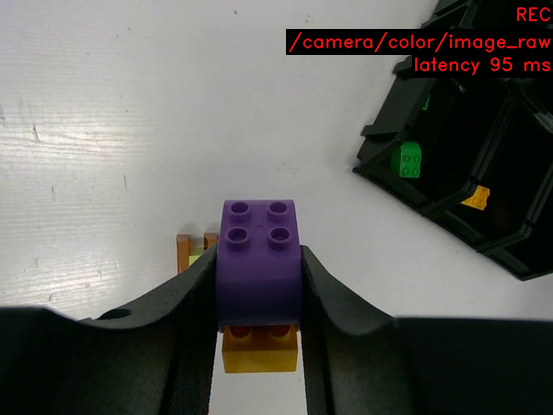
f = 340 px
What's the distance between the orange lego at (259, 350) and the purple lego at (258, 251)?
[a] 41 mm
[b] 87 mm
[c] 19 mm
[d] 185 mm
a
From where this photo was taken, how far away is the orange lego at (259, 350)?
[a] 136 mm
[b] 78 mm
a
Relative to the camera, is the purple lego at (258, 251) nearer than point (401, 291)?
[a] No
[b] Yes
b
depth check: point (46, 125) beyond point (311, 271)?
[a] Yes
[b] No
a
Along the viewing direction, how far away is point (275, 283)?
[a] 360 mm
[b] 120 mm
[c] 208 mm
b
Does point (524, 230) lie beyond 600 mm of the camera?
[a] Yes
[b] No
b
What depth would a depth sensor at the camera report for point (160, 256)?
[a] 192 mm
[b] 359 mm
b
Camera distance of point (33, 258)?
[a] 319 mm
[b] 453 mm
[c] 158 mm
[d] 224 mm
a
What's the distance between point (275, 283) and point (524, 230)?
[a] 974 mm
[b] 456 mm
b
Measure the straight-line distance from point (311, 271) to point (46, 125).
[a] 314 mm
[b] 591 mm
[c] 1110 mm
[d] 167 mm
a
